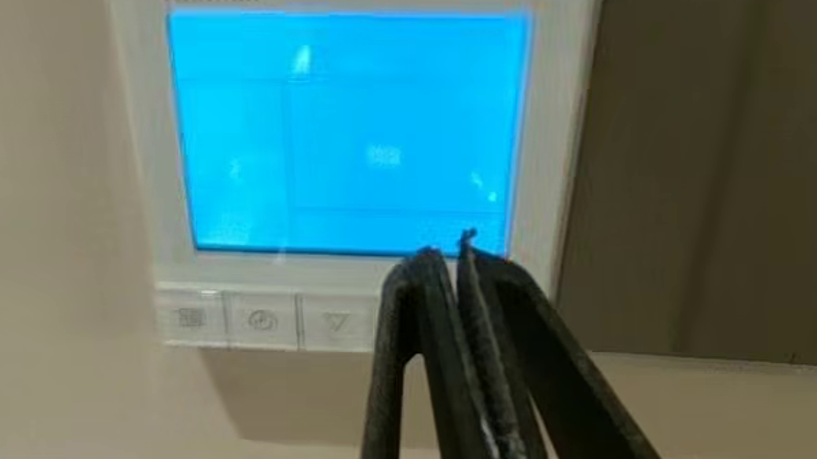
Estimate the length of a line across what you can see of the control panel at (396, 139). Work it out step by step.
Actual size ≈ 8.1 cm
Endpoints: (131, 138), (576, 141)
Size in the image = √((576 - 131)² + (141 - 138)²) = 445 px
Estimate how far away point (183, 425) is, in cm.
22.5
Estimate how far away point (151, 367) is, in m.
0.22
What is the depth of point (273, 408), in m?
0.22
